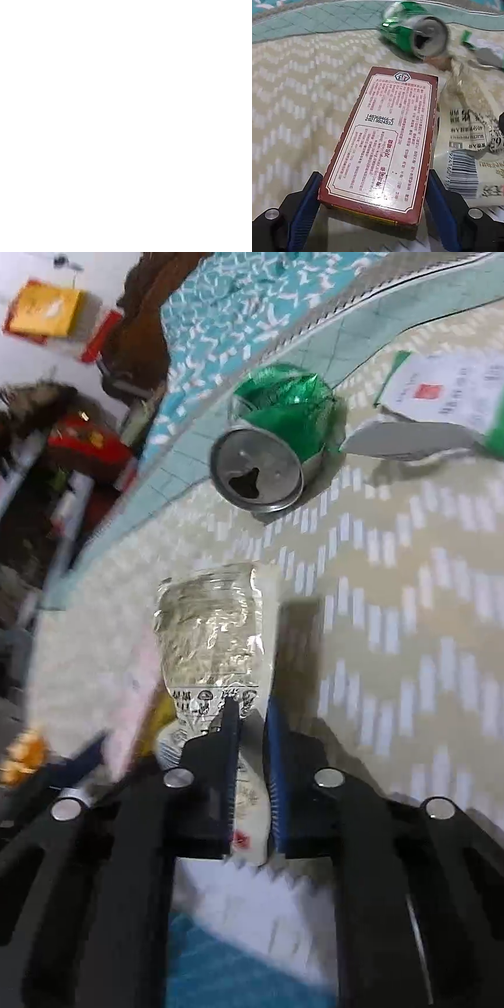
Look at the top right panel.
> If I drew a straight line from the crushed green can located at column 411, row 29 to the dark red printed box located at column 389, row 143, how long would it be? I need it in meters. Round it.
roughly 0.15 meters
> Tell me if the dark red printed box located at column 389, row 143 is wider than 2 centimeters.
yes
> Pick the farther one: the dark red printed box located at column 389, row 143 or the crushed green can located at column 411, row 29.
the crushed green can
